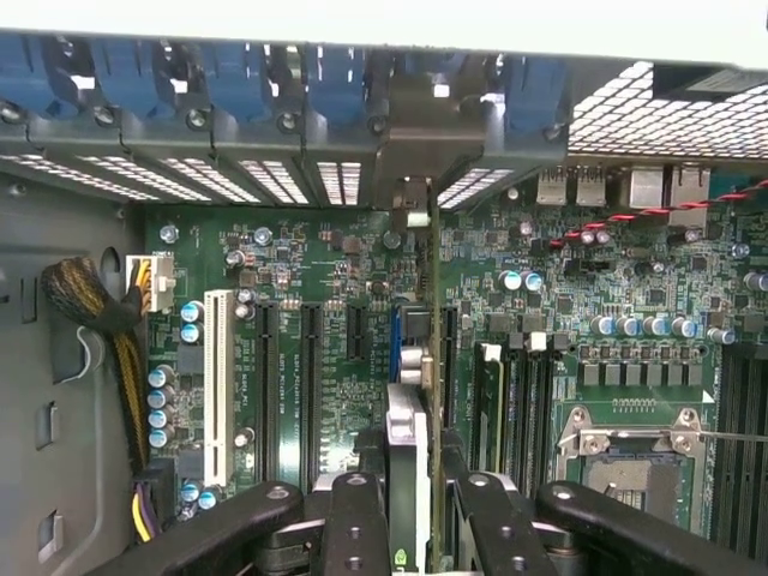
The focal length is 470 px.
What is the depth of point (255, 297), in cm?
21.5
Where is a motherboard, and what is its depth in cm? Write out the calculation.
Pixel: (582, 342)
Edge pixels: (148, 350), (721, 368)
Apparent span = sqrt((721 - 148)^2 + (368 - 350)^2) = 573 px
True span: about 27.6 cm
Distance from the camera = focal length * true span / apparent span = 470 * 27.6 / 573 = 22.6 cm
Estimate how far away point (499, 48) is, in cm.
6.8
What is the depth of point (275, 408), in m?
0.22
